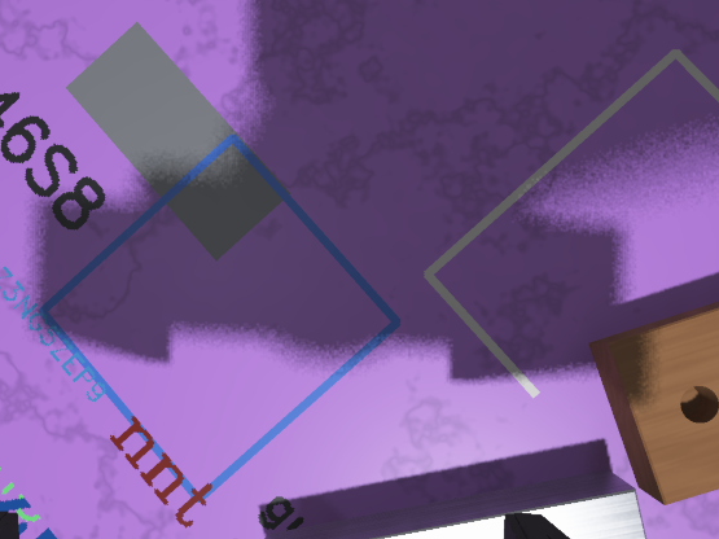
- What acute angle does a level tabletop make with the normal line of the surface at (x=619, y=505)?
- 90 degrees
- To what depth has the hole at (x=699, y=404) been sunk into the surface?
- 1 cm
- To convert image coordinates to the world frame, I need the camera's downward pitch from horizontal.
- 82 degrees
